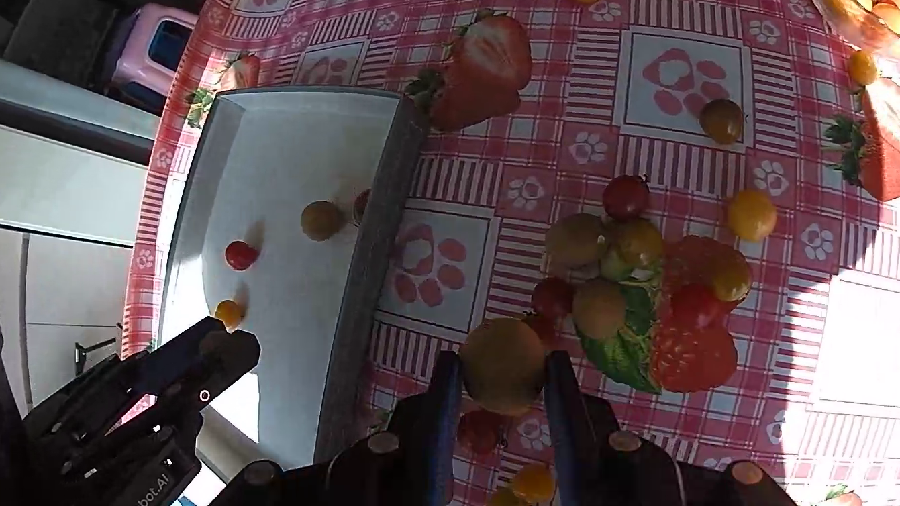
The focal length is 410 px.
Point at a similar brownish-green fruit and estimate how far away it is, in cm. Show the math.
Pixel: (502, 365)
Edges: (496, 412), (506, 317)
Apparent size = sqrt((506 - 496)^2 + (412 - 317)^2) = 96 px
True size ≈ 2.8 cm
Depth = focal length * true size / apparent size = 410 * 2.8 / 96 = 12.0 cm
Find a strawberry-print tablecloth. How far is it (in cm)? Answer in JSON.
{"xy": [678, 72], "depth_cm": 19.0}
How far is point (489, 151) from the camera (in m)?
0.219
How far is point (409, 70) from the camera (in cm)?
24.4
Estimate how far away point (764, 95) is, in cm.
17.5
